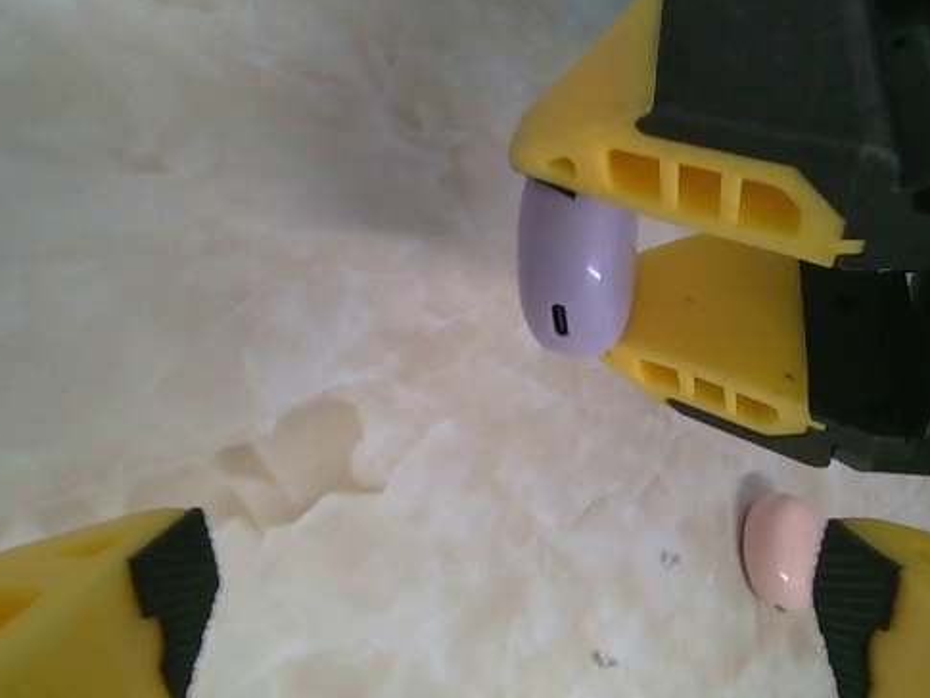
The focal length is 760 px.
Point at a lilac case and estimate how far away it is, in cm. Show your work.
Position in the image: (574, 236)
Endpoints: (518, 264), (632, 275)
Apparent size = sqrt((632 - 518)^2 + (275 - 264)^2) = 115 px
True size: about 2.3 cm
Distance from the camera = focal length * true size / apparent size = 760 * 2.3 / 115 = 15.2 cm
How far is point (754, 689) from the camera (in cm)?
30.6
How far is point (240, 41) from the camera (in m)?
0.195
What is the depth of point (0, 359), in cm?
13.9
